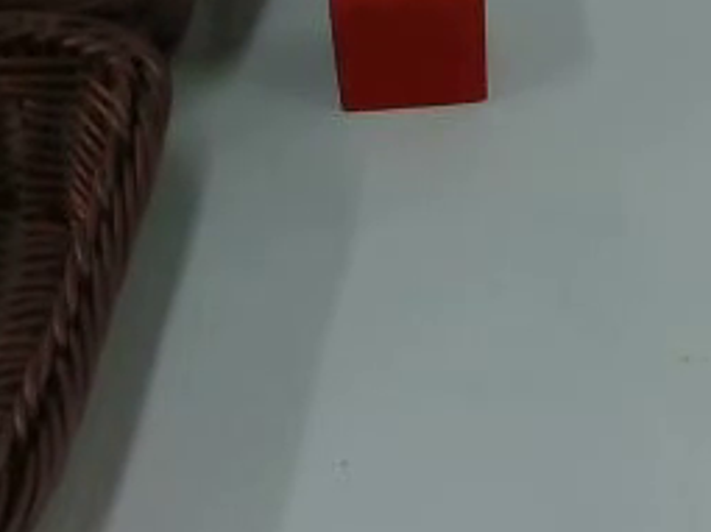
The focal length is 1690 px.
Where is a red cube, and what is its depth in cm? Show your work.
Pixel: (405, 4)
Endpoints: (331, 10), (484, 0)
Size in pixels = sqrt((484 - 331)^2 + (10 - 0)^2) = 153 px
Physical size ≈ 4.9 cm
Depth = focal length * physical size / size in pixels = 1690 * 4.9 / 153 = 54.1 cm
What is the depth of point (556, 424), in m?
0.486
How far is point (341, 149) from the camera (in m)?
0.563
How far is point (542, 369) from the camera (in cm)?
50.0
